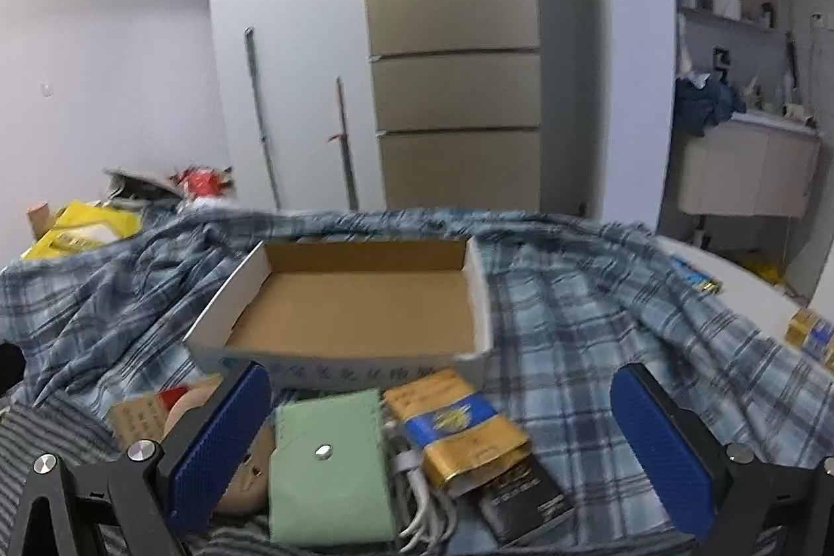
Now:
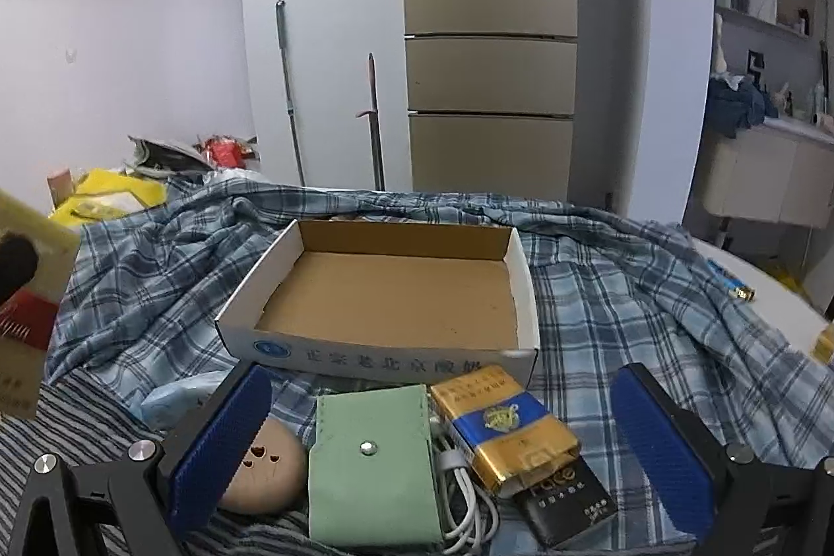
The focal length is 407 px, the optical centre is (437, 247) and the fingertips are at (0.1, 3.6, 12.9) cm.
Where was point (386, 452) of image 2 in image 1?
[340, 455]
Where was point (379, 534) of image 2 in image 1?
[336, 533]
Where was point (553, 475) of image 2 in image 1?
[506, 472]
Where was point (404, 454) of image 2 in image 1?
[357, 456]
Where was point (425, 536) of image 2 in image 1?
[379, 534]
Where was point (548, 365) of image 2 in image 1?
[505, 368]
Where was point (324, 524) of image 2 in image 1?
[284, 525]
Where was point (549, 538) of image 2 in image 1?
[504, 534]
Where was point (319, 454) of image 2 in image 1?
[278, 459]
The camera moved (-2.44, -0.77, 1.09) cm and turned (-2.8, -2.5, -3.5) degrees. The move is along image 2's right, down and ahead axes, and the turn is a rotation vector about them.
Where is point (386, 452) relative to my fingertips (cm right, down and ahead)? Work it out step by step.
Match in image 1: (340, 455)
Lens distortion: too large to triangulate
Depth by eye ≈ 20.0 cm
Right of the camera ≈ -2.8 cm
Down from the camera ≈ 11.2 cm
From the fingertips = (right, down, depth) − fingertips = (-2.8, 11.2, 20.0) − (0.1, 3.6, 12.9) = (-2.9, 7.6, 7.1) cm
Would closing now pinch that exact spot? no
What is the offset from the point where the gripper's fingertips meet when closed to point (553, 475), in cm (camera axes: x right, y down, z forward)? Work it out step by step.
Match in image 1: (506, 472)
Lens distortion: too large to triangulate
Depth by eye ≈ 19.4 cm
Right of the camera ≈ 6.5 cm
Down from the camera ≈ 12.7 cm
From the fingertips = (right, down, depth) − fingertips = (6.5, 12.7, 19.4) − (0.1, 3.6, 12.9) = (6.4, 9.1, 6.5) cm
Would closing now pinch that exact spot? no
